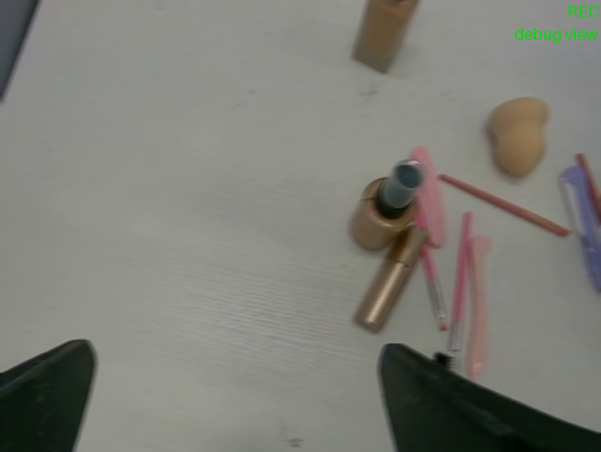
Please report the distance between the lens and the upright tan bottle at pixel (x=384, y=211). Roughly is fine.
30 centimetres
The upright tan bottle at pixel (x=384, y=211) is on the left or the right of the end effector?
right
